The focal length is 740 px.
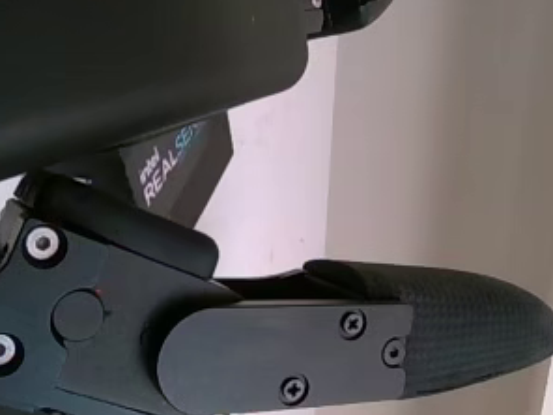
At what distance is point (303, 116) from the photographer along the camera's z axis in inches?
19.21

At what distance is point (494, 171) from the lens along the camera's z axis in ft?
1.77

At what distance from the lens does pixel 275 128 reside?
0.44 meters

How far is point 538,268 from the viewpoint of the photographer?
552 mm

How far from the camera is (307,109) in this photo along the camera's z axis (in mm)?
494

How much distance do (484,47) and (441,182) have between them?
0.10 metres

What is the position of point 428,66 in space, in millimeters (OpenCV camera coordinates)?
(107, -99, 527)

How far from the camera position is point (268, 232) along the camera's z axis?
456mm

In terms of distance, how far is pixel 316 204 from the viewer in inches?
21.38

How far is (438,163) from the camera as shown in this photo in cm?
54.5

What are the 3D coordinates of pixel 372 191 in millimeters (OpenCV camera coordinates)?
(72, -12, 560)

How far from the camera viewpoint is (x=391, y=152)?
1.802ft

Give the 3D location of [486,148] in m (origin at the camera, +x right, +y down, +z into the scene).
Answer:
(0.150, -0.042, 0.535)
